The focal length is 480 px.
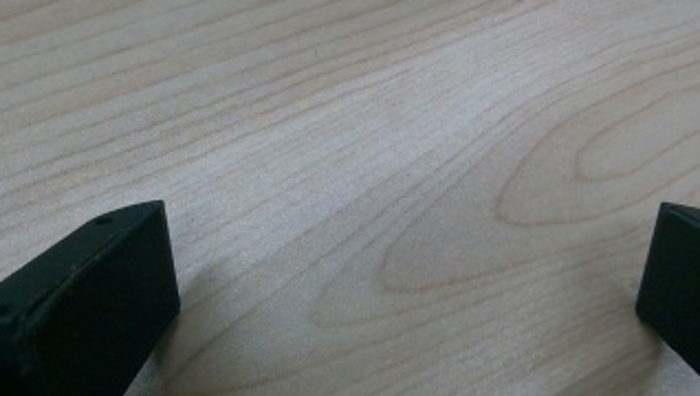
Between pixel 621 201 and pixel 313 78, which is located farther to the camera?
pixel 313 78

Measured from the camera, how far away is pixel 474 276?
0.142 meters

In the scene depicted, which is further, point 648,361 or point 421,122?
point 421,122

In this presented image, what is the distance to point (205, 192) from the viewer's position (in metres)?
0.155

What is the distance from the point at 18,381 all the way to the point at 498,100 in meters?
0.155

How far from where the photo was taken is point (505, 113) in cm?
16.7

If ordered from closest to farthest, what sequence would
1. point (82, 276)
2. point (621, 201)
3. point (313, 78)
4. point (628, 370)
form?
point (82, 276) < point (628, 370) < point (621, 201) < point (313, 78)

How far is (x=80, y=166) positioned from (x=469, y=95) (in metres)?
0.134

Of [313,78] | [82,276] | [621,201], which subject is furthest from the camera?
[313,78]

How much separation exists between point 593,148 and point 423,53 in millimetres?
69

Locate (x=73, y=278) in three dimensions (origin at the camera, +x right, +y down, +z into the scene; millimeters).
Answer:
(-41, 12, 72)

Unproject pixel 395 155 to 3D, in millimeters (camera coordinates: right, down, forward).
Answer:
(15, -14, 160)

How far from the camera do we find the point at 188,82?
0.571 feet

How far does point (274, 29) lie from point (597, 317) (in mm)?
150

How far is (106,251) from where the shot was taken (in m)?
0.080

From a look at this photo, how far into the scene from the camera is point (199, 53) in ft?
0.589

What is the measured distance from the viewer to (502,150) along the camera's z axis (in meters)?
0.161

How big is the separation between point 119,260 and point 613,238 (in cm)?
13.8

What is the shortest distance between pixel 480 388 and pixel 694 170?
0.105 metres

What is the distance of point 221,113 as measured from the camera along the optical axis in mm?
168

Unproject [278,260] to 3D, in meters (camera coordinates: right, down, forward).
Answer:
(-0.021, 0.019, 0.145)

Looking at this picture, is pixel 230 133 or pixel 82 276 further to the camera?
pixel 230 133

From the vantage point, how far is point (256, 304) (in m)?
0.139
